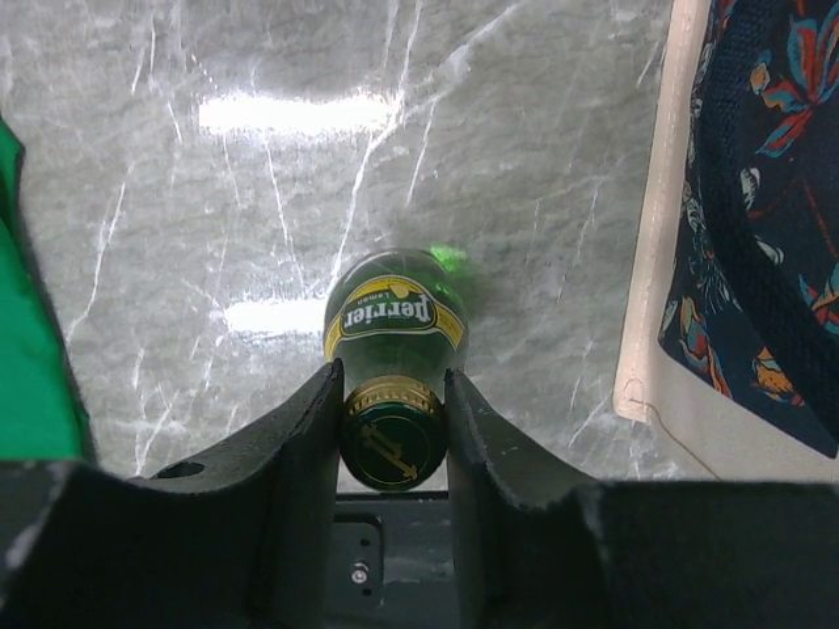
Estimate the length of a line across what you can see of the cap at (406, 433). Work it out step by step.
Physical size ~ 1.9 cm
Edges: (341, 433), (445, 433)
Apparent size = 445 - 341 = 104 px
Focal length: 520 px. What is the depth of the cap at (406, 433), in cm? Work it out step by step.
Depth = focal length * physical size / apparent size = 520 * 1.9 / 104 = 9.5 cm
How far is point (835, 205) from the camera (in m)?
0.154
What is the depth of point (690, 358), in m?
0.248
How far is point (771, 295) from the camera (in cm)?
14.7
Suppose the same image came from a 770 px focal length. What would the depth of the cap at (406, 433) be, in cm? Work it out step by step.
Depth = focal length * physical size / apparent size = 770 * 1.9 / 104 = 14.1 cm
